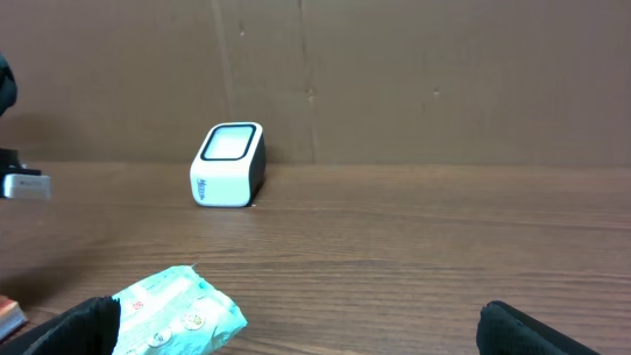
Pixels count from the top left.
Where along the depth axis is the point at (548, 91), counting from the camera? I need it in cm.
52.6 cm
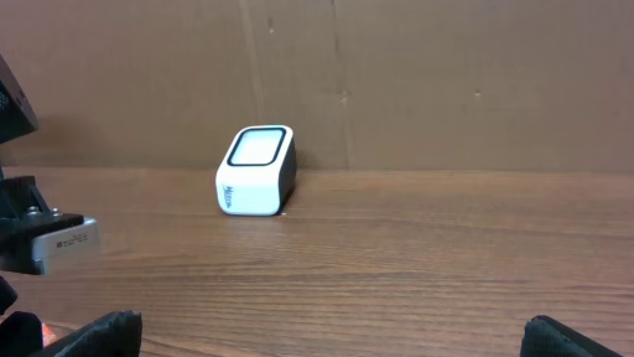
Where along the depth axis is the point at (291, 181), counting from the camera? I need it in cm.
57.7 cm
